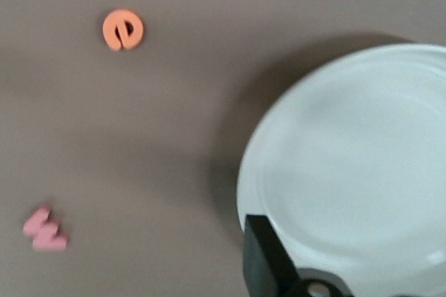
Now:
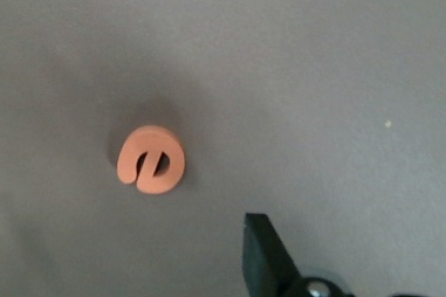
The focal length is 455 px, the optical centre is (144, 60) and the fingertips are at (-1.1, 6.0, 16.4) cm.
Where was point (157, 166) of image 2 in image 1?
[127, 30]
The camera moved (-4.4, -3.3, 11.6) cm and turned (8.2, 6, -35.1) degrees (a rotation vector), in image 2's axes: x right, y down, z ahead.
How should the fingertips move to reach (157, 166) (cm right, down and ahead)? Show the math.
Match in image 1: (127, 30)
Lens distortion: small
With the camera's turn undone = (127, 30) rotated by (-8.2, -6, 35.1) degrees = (83, 73)
Disparity in y = 73 − 166 = -93 px
Pixels from centre = 73 − 60 = 13 px
Depth = (focal length × move down − pixels from centre × move ahead) ÷ disparity = (455 × (-3.3) − 13 × 11.6) ÷ (-93) = (-1501.5 − 150.8) ÷ (-93) = -1652.3 ÷ (-93) = 17.8 cm
Right of the camera = (x − centre x) × depth ÷ focal length = (157 − 144) × 17.8 ÷ 455 = 0.5 cm
Down from the camera = (y − centre y) × depth ÷ focal length = (166 − 60) × 17.8 ÷ 455 = 4.1 cm
Offset = (right, down, depth) − fingertips = (0.5, 4.1, 17.8) − (-1.1, 6.0, 16.4) = (1.6, -1.9, 1.4) cm
If I closed now, would that point be between the fingertips? no
